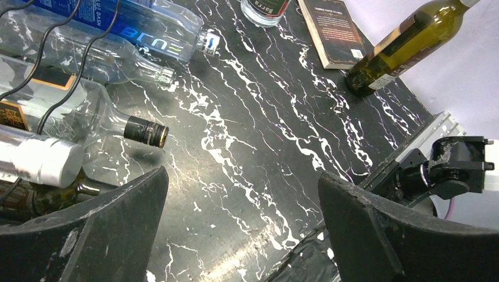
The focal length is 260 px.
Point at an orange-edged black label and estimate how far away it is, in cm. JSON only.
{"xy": [13, 118], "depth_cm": 27.0}
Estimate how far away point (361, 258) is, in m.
0.10
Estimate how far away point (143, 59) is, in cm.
35.4
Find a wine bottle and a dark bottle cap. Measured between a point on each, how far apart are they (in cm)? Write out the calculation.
Wine bottle: at (40, 158), depth ≈ 16.5 cm
Dark bottle cap: at (144, 131), depth ≈ 30.5 cm
Gap across the image ≈ 2.8 cm
Depth gap = 30.5 − 16.5 = 14.0 cm
Total distance = √(gap across the image² + depth gap²) = √(2.8² + 14.0²) = 14.3 cm
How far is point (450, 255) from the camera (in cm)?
5.4
